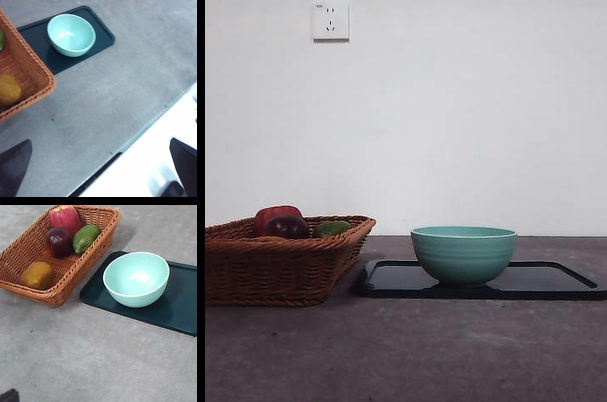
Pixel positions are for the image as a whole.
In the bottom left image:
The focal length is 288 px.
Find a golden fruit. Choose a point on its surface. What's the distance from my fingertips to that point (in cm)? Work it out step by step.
Where the fingertips would meet: pixel (127, 397), depth ≈ 12.3 cm
Golden fruit: pixel (37, 274), depth ≈ 56.7 cm
Ahead = object depth - fingertip depth = 56.7 - 12.3 = 44.4 cm
Right of the fingertips ≈ -17.2 cm
Down from the fingertips ≈ -13.6 cm
Total distance = √(ahead² + right² + down²) = √(44.4² + (-17.2)² + (-13.6)²) = 49.5 cm
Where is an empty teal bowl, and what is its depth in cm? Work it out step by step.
Pixel: (137, 278)
Edges: (103, 273), (166, 284)
Apparent size = √((166 - 103)² + (284 - 273)²) = 64 px
Real size ≈ 12.0 cm
Distance = focal length × real size / apparent size = 288 × 12.0 / 64 = 54.0 cm
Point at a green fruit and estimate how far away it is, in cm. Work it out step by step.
Pixel: (86, 238)
Edges: (73, 249), (95, 225)
Apparent size = √((95 - 73)² + (249 - 225)²) = 33 px
Real size ≈ 7.5 cm
Distance = focal length × real size / apparent size = 288 × 7.5 / 33 = 65.5 cm
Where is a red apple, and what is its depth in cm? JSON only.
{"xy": [65, 217], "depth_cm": 65.1}
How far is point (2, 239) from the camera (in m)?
0.77
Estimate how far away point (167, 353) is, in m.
0.47
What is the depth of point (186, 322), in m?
0.50
